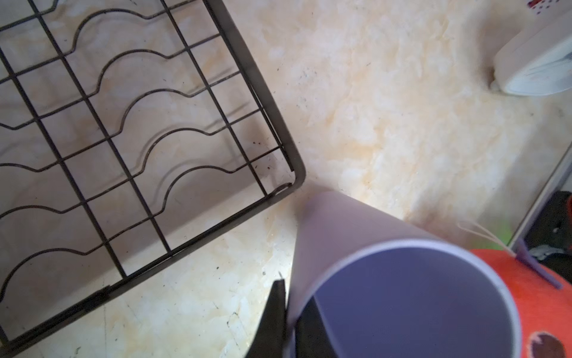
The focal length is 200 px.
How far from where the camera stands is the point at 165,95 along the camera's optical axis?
17.6 cm

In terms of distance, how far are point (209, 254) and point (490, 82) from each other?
0.365 metres

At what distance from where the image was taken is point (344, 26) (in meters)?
0.217

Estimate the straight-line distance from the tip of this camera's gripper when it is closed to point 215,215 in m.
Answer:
0.118

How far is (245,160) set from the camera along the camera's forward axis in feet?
0.622

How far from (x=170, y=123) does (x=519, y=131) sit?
0.391 metres

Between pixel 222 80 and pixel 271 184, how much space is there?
0.331ft

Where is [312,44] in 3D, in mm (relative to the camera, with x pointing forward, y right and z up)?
(211, 24, 131)

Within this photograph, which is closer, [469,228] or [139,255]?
[139,255]

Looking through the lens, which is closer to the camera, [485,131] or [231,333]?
[231,333]

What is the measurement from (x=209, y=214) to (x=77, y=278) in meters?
0.117

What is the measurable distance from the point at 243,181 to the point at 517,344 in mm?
181

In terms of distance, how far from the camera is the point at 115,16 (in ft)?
0.565

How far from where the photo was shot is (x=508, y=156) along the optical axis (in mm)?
240

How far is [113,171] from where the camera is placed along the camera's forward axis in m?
0.170

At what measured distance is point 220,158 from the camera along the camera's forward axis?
0.609ft

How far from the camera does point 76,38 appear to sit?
165 millimetres

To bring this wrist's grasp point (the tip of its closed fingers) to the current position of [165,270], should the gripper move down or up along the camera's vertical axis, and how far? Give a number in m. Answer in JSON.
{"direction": "down", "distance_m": 0.030}

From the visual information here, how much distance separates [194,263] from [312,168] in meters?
0.143

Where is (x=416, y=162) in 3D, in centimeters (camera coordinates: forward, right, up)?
(22.3, 14.2, 1.5)

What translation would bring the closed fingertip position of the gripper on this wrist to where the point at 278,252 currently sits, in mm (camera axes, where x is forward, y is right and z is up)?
(105, -10, -20)

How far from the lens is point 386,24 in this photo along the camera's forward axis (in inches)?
8.80

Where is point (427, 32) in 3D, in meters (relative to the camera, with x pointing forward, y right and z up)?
(0.230, 0.159, 0.155)

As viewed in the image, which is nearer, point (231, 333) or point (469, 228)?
point (231, 333)

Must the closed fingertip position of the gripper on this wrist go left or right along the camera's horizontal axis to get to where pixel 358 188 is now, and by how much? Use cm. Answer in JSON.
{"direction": "right", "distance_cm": 7.3}
